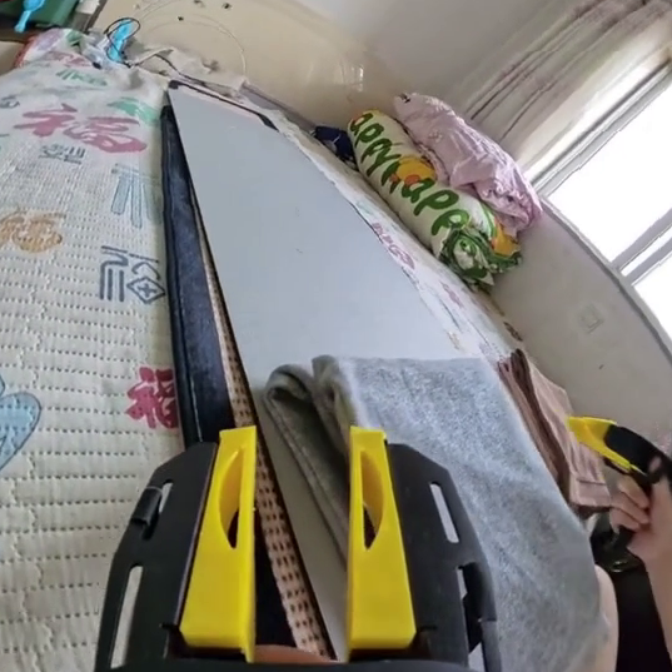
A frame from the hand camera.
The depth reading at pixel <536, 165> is 74 inches.
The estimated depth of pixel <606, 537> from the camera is 42 inches.
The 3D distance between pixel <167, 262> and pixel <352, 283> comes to 12 inches.
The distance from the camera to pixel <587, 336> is 60 inches.
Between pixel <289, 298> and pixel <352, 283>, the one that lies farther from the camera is pixel <352, 283>.
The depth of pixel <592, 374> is 58 inches.
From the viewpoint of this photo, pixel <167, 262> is 13 inches away.
